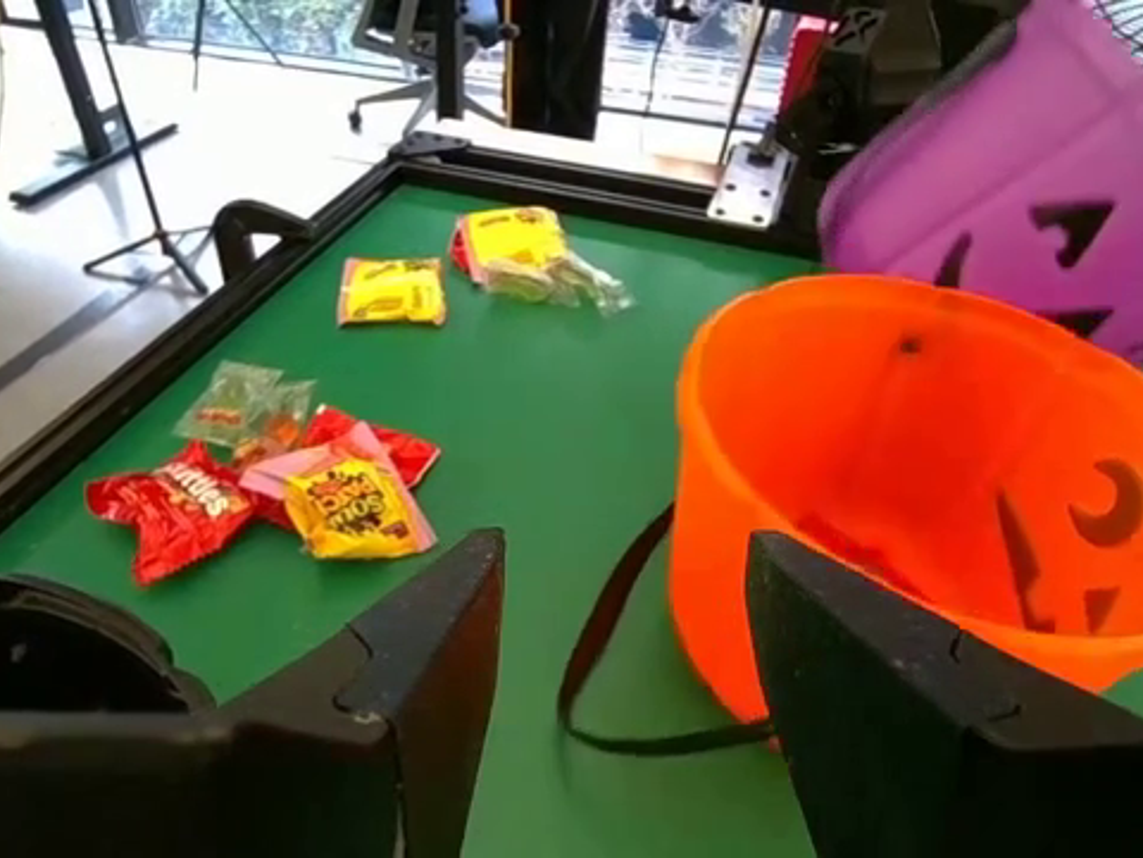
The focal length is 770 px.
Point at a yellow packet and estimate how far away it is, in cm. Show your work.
Pixel: (391, 287)
Endpoints: (341, 291), (441, 291)
Span in the image = 441 - 341 = 100 px
Physical span: about 7.0 cm
Distance from the camera = focal length * physical span / span in the image = 770 * 7.0 / 100 = 53.9 cm
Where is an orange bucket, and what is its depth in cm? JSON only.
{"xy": [915, 430], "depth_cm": 36.1}
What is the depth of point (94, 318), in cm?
202.6
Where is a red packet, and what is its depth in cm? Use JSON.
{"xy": [184, 504], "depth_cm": 37.6}
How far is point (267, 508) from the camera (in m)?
0.378
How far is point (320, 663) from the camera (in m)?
0.067
